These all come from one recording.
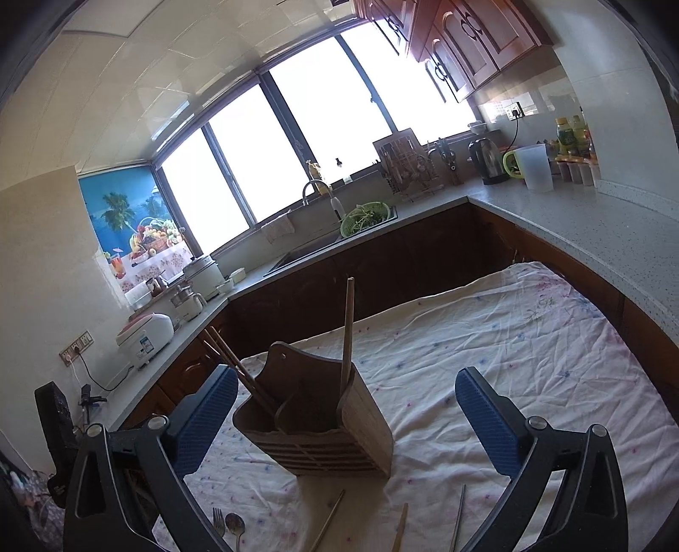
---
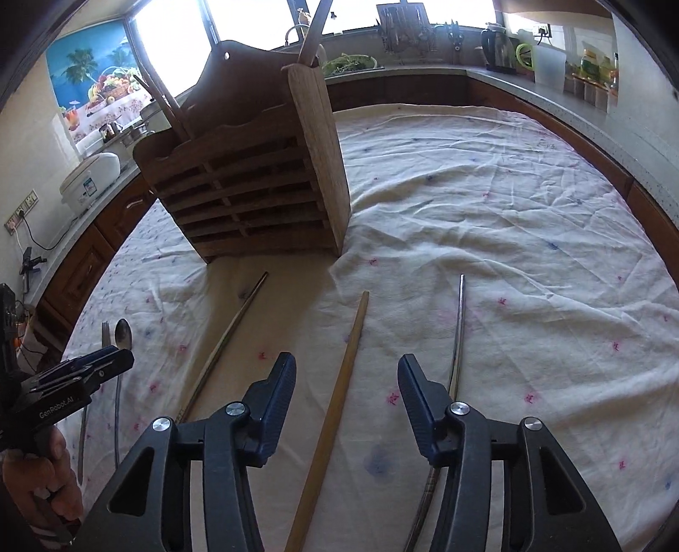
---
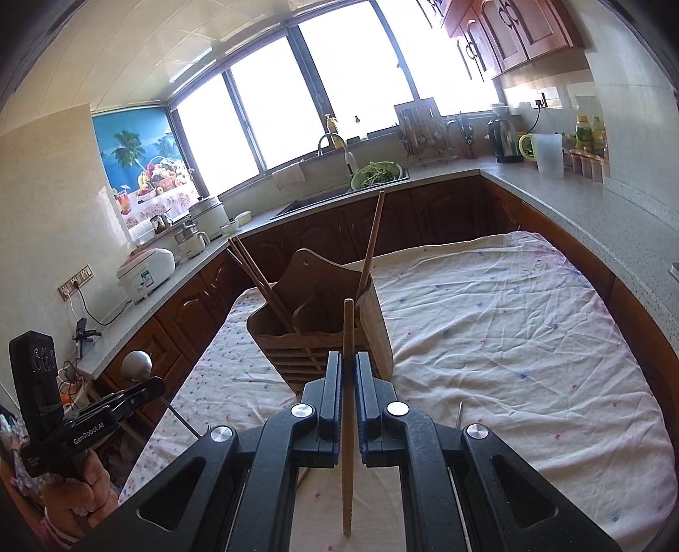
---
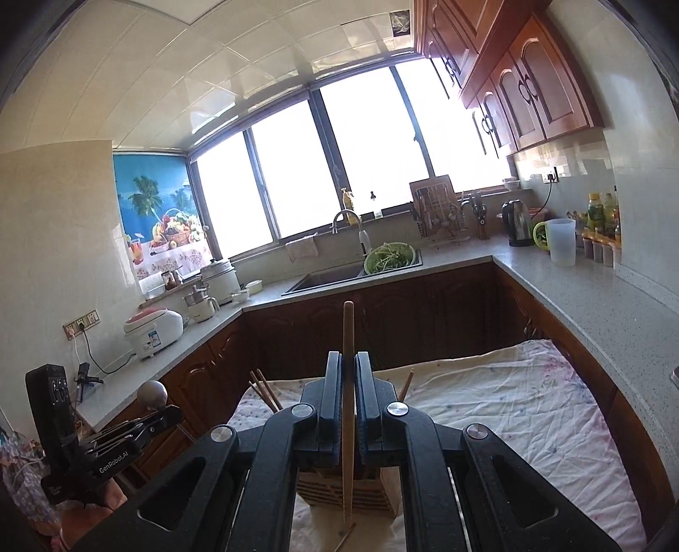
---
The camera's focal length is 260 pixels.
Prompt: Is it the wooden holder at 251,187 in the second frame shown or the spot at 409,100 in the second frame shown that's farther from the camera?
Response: spot at 409,100 in the second frame shown

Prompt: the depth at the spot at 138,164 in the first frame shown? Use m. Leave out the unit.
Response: 1.64

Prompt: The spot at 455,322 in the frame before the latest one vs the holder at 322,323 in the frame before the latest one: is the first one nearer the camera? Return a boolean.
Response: False

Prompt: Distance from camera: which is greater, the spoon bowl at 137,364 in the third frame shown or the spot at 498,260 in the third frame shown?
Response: spot at 498,260 in the third frame shown

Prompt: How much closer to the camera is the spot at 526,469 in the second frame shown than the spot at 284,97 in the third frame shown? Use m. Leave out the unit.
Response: 1.54

